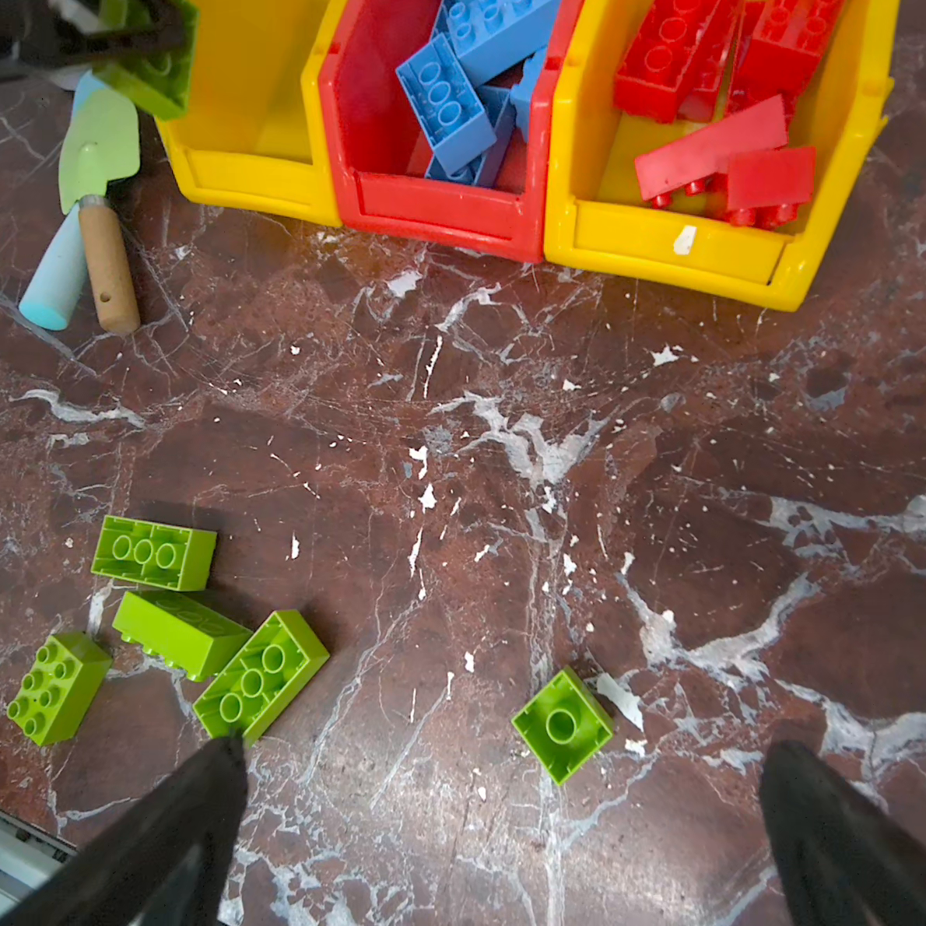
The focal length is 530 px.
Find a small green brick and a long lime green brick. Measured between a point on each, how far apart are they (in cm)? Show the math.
Small green brick: pixel (180, 629), depth ≈ 27.3 cm
Long lime green brick: pixel (268, 671), depth ≈ 26.6 cm
Gap across the image ≈ 5.2 cm
Depth gap = 27.3 - 26.6 = 0.7 cm
Total distance = sqrt(gap across the image^2 + depth gap^2) = sqrt(5.2^2 + 0.7^2) = 5.2 cm
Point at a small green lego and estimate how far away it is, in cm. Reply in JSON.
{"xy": [564, 723], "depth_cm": 23.4}
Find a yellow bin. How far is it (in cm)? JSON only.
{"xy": [611, 233], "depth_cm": 24.5}
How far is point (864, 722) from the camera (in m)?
0.220
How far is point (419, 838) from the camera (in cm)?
25.4
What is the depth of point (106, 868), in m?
0.064
